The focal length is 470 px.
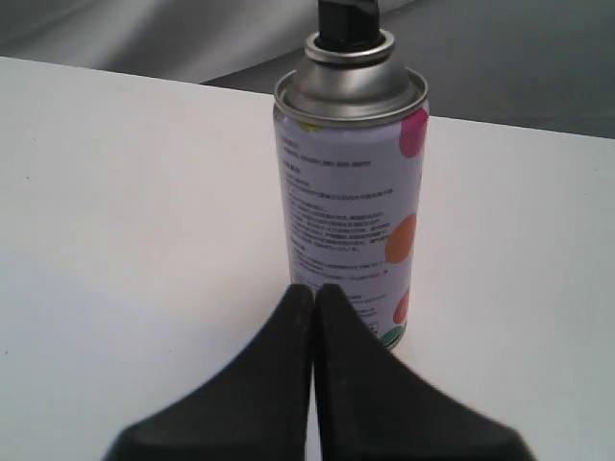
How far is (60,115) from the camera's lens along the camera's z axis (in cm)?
49.3

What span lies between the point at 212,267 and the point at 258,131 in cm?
18.6

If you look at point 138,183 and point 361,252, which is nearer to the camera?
point 361,252

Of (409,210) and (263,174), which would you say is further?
(263,174)

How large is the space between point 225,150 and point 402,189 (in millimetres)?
265

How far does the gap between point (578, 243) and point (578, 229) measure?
1.6 centimetres

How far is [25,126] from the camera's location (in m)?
0.48

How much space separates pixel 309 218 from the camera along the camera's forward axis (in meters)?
0.19

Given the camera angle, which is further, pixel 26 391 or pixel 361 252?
pixel 26 391

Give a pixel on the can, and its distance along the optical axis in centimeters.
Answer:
[352,191], 17.3 centimeters

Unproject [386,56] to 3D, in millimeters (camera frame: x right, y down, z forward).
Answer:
(28, -55, 167)

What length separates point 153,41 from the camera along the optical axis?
83.1 centimetres

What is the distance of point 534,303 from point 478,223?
73 millimetres

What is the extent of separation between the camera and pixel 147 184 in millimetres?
379

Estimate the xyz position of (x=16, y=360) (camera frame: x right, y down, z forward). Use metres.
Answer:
(-0.149, 0.076, 0.246)

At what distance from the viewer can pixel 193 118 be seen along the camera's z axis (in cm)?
47.3

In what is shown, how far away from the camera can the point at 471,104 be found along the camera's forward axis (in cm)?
71.7

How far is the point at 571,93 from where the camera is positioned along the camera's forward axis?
66.2 cm
